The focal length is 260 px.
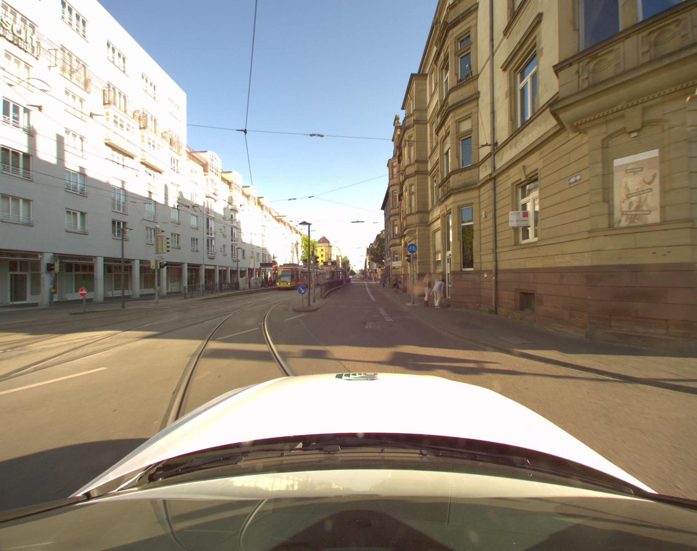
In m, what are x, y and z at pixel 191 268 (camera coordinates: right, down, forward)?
(-22.33, -0.74, 36.06)

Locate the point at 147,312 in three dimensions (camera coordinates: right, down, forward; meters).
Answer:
(-8.23, 1.52, 10.40)

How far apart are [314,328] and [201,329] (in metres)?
2.89

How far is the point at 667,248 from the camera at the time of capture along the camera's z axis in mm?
5219

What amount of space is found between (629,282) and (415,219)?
1549cm

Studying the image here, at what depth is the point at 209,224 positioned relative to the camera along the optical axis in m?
34.9

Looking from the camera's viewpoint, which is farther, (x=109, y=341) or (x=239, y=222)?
(x=239, y=222)

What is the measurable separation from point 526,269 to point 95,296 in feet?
91.7

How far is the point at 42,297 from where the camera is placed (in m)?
19.1

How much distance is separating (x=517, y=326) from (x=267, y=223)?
2144 inches

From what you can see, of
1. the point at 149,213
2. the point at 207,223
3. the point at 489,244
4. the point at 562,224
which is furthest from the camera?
the point at 207,223

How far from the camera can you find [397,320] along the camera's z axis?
9.32m

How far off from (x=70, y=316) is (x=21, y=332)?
3.46 metres

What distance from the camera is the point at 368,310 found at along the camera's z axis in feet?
39.2

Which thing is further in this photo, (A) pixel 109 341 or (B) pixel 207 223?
(B) pixel 207 223

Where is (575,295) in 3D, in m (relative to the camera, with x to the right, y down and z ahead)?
(5.59, 0.53, 6.56)

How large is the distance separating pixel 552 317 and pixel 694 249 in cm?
296

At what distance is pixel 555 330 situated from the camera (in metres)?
6.79

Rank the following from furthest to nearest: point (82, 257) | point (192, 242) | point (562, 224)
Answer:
point (192, 242)
point (82, 257)
point (562, 224)

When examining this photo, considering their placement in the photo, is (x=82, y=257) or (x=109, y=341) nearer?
(x=109, y=341)

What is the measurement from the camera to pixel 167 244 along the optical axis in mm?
17072

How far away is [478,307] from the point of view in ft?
37.4

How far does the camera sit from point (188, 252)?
101ft
